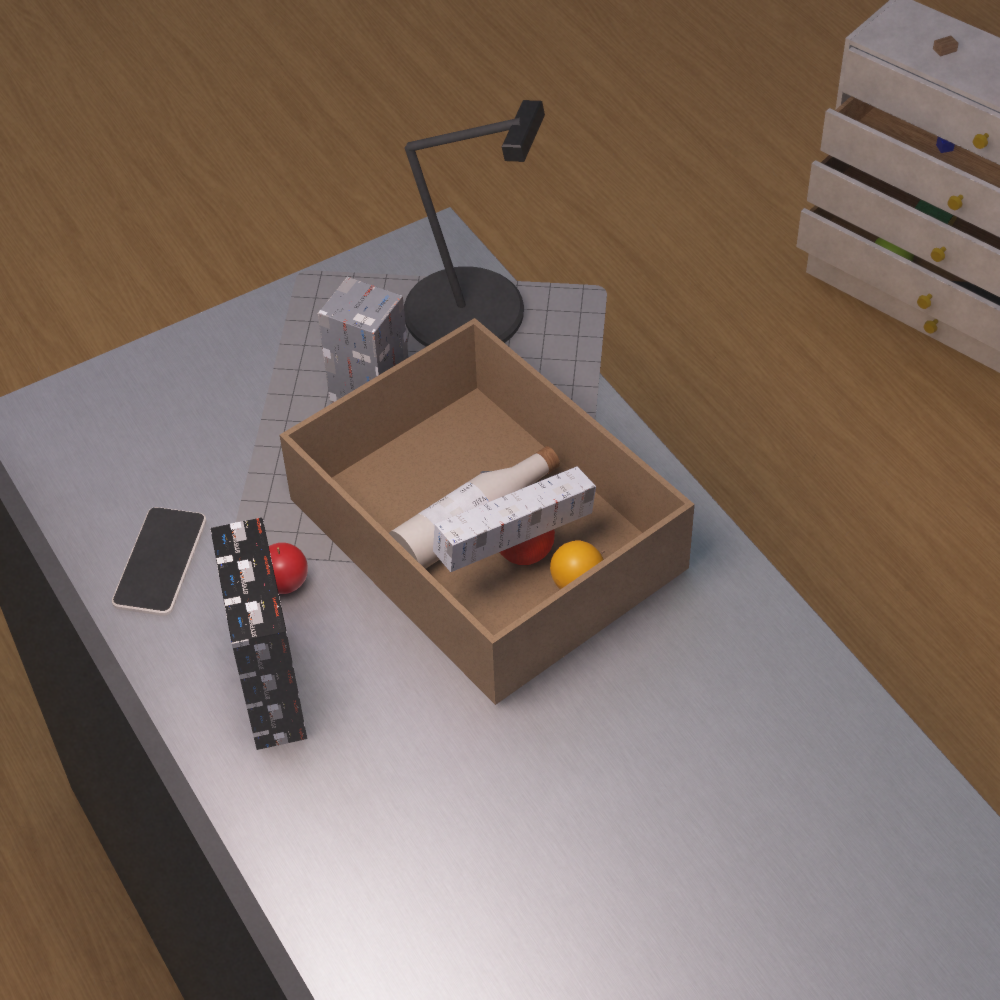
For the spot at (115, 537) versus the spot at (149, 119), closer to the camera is the spot at (115, 537).
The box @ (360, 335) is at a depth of 2.2 meters.
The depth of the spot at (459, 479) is 2.3 meters.
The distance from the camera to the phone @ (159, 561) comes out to 2.2 meters.
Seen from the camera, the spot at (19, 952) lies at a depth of 2.9 meters.
